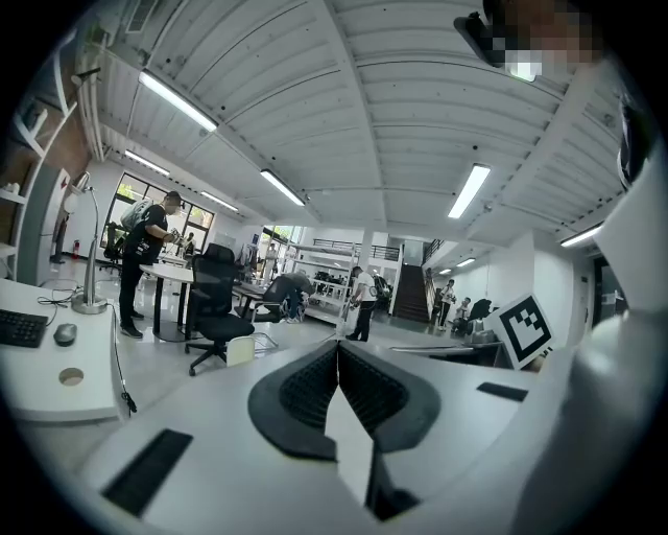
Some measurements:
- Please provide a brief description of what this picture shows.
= The picture is a fisheye view of a bright indoor workspace with desks, chairs and several people, with a gripper's dark jaws in the foreground.
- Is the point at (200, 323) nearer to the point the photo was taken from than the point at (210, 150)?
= yes
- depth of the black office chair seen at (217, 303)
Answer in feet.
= 4.5
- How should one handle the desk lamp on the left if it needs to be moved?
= Hold it by its base and keep its cable from snagging.
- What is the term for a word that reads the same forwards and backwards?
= A palindrome
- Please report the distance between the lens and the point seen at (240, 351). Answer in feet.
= 2.5
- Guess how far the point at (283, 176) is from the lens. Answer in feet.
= 9.1
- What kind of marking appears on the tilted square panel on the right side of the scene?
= A black-and-white blocky fiducial pattern
